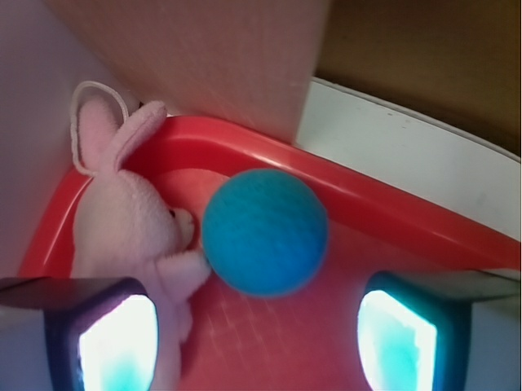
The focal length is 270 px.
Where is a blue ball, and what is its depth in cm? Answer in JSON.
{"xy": [265, 224], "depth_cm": 7.8}
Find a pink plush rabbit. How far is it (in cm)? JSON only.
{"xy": [129, 235], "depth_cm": 8.3}
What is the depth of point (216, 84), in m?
0.082
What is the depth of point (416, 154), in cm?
12.1
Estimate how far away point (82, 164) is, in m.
0.104
